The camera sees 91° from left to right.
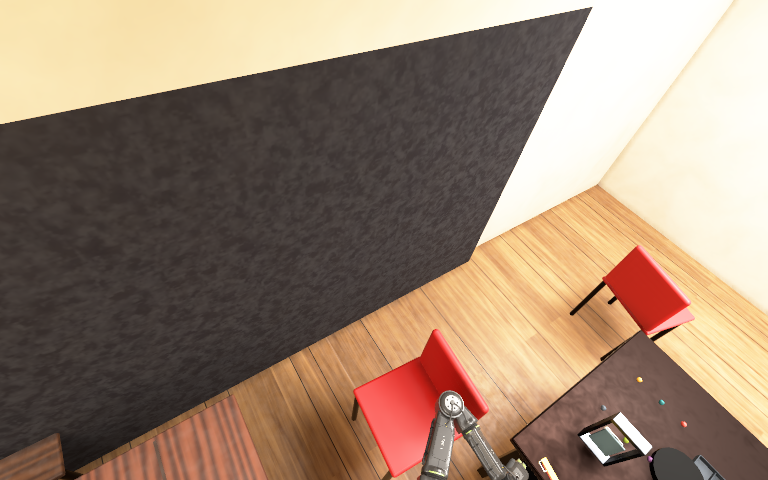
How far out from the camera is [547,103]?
6.944 ft

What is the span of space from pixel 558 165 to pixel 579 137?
0.797 ft

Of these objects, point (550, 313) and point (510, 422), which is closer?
point (510, 422)

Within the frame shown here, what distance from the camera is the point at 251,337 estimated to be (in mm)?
1965

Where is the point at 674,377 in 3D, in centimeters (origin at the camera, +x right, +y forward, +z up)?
(137.0, 179.7, -64.8)

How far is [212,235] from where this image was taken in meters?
1.315

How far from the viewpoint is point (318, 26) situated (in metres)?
1.000

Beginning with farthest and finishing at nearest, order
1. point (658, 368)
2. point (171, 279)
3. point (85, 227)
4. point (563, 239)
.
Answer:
point (563, 239)
point (658, 368)
point (171, 279)
point (85, 227)

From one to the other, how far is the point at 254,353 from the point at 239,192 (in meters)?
1.191

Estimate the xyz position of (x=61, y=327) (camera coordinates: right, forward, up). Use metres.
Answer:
(-1.043, 1.233, -0.283)

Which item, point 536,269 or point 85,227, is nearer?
point 85,227

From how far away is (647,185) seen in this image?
3411 millimetres

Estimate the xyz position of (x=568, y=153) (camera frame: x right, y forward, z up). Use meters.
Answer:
(1.360, 2.809, 0.638)

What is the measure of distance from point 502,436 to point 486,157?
5.314ft

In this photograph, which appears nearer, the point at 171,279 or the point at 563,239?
the point at 171,279

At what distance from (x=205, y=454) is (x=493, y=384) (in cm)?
171.1

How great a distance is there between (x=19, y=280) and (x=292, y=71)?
3.076 feet

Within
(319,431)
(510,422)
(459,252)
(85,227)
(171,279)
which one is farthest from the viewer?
(459,252)

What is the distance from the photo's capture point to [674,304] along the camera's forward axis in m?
2.036

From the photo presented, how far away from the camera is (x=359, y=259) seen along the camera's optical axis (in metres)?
2.016

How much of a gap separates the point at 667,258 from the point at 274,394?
10.971ft

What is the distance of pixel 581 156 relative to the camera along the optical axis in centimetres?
300.5

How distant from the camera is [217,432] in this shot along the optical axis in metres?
1.452
